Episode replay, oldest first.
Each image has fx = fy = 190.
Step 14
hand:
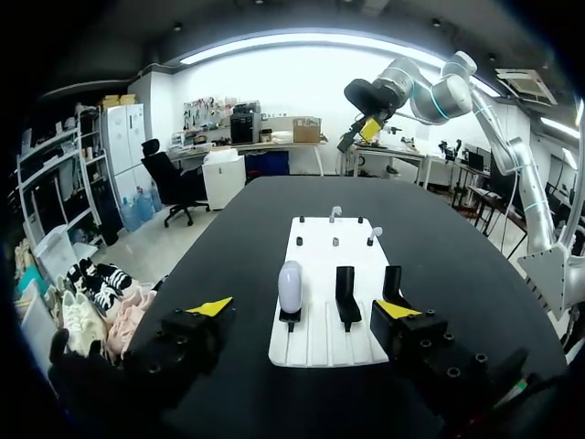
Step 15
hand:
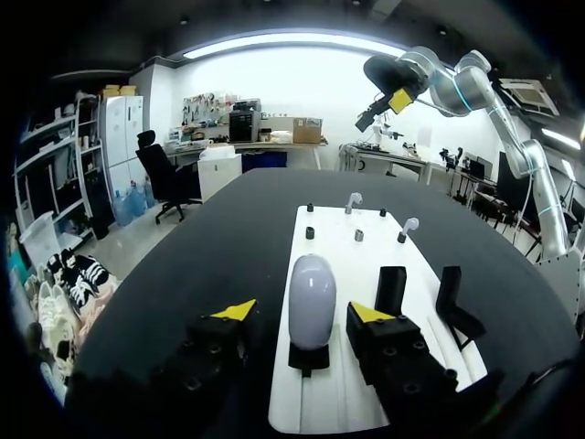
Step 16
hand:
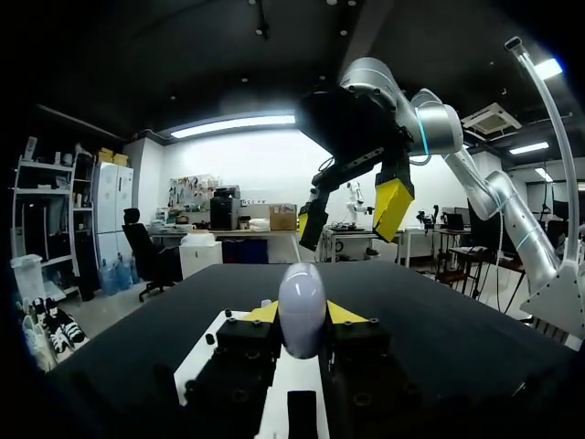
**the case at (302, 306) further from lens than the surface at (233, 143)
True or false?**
false

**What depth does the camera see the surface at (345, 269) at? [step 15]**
18.4 cm

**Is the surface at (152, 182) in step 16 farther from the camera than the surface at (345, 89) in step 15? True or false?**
true

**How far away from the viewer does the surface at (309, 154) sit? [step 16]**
307.4 cm

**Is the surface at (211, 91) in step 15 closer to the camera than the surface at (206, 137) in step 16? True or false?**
true

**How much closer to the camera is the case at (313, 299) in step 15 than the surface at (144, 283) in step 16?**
200.0 cm

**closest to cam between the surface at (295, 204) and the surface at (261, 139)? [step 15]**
the surface at (295, 204)

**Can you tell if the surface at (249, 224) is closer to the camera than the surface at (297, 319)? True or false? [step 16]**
false

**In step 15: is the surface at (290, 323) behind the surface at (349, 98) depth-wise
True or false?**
false

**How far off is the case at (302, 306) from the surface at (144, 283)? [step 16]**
324.3 cm

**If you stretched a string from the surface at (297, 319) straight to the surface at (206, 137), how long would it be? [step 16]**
392.2 cm

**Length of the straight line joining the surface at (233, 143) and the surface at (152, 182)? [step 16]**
178.8 cm

